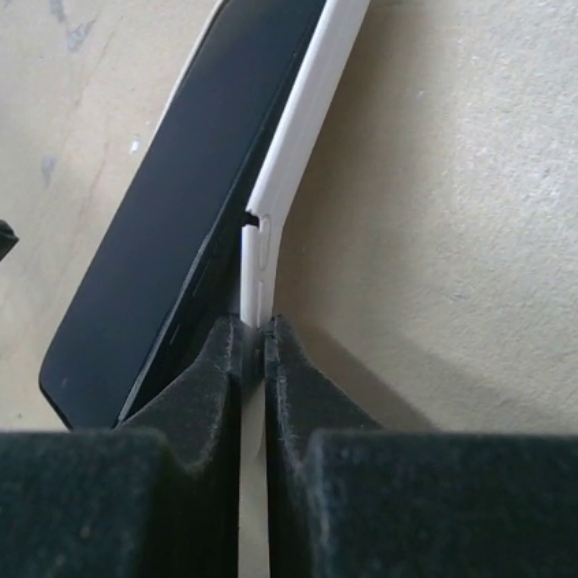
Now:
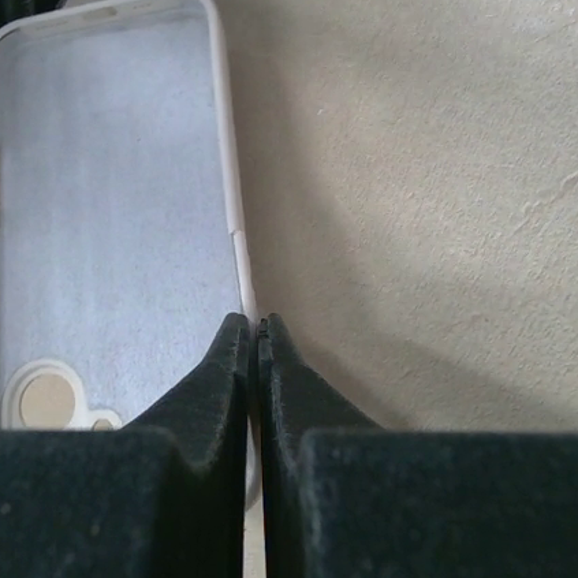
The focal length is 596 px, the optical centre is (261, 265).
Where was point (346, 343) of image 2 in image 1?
[432, 360]
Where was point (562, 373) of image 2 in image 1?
out of view
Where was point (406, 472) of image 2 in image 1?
on the gripper
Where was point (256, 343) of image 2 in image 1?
on the gripper
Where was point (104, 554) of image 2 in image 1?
on the gripper
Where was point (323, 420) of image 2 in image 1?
on the gripper
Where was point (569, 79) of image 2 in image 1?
out of view
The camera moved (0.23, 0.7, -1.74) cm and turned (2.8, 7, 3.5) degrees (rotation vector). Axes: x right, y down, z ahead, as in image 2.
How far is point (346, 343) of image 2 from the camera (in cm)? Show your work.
Match in image 1: (432, 360)
Lens distortion: small
With the camera's turn undone = (432, 360) rotated by (-2.8, -7, -3.5) degrees = (363, 379)
Parallax in y = 379 - 343 = 36 px
Pixels from centre = 379 - 265 = 114 px
Depth = (focal length · move down - pixels from centre · move ahead) / parallax = (596 · 0.7 - 114 · (-1.74)) / 36 = (417.2 - (-198.36)) / 36 = 615.56 / 36 = 17.1 cm
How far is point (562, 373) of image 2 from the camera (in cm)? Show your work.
Match in image 1: out of view, so can't triangulate
Estimated depth ≈ 13.7 cm
